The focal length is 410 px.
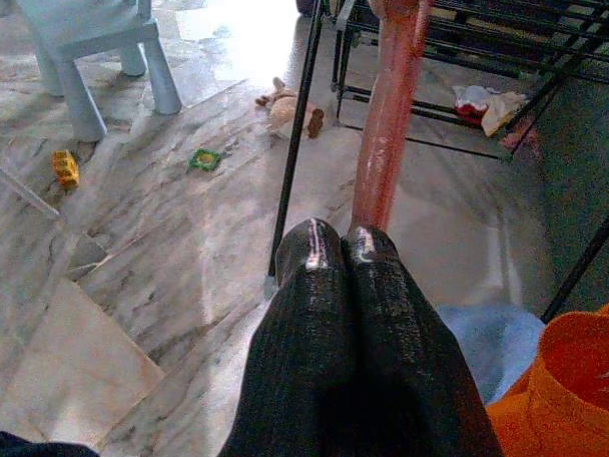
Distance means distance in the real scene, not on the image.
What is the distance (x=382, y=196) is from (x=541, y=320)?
784 millimetres

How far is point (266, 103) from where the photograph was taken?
123.2 centimetres

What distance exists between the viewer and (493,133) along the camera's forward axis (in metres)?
1.18

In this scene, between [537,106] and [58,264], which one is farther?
[537,106]

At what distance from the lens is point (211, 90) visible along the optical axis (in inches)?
49.58

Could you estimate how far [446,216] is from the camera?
1.02m

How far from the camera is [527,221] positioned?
40.56 inches

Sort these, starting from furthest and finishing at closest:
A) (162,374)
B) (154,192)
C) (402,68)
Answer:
(154,192), (162,374), (402,68)

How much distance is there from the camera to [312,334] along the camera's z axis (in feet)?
0.19

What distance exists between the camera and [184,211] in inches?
38.28

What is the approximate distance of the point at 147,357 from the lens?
0.77 meters

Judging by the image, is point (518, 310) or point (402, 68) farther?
point (518, 310)

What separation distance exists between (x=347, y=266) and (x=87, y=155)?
1.15 meters

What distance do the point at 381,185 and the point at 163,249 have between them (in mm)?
869

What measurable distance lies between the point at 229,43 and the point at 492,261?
1.12 meters

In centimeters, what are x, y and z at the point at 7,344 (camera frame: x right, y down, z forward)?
(-55.8, 21.7, 76.1)

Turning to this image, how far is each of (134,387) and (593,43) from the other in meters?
1.13

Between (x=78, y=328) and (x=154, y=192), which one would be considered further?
(x=154, y=192)

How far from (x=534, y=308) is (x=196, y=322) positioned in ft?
2.37

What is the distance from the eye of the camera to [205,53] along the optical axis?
1374 millimetres

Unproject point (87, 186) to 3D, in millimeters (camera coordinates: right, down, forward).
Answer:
(-531, -102, 990)

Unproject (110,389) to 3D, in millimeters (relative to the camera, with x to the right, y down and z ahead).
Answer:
(-348, 289, 728)

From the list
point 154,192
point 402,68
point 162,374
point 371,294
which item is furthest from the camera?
point 154,192
